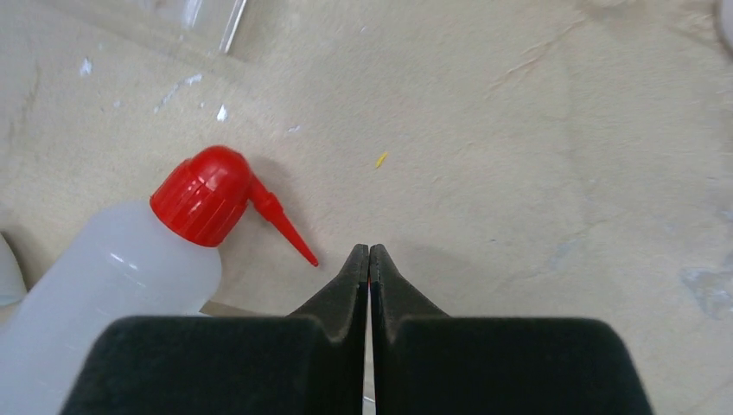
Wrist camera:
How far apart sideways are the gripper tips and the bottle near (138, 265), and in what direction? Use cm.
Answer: It's 9.0 centimetres to the left.
